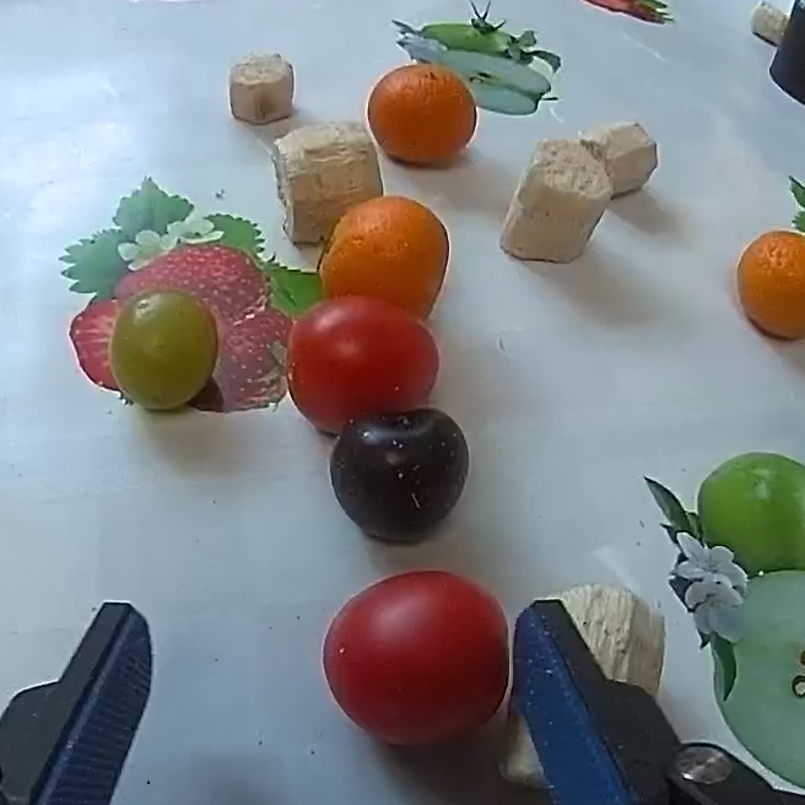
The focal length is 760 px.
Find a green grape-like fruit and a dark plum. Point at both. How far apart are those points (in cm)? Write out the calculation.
Green grape-like fruit: pixel (161, 349), depth ≈ 16.3 cm
Dark plum: pixel (400, 471), depth ≈ 14.5 cm
Offset across the image ≈ 5.7 cm
Depth offset = 16.3 - 14.5 = 1.8 cm
Distance = √(offset across the image² + depth offset²) = √(5.7² + 1.8²) = 6.0 cm
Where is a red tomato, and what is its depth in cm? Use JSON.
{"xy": [416, 658], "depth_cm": 11.7}
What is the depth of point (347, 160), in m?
0.196
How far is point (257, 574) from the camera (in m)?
0.153
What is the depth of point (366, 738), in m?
0.134
